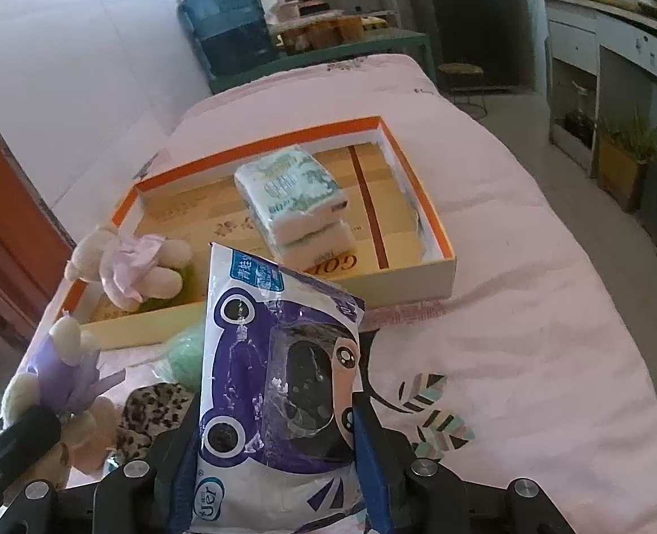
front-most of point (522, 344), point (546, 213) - Point (522, 344).
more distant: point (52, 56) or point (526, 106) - Point (526, 106).
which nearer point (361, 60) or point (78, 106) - Point (78, 106).
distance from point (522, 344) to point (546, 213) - 13.5 cm.
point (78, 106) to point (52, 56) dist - 10.9 cm.
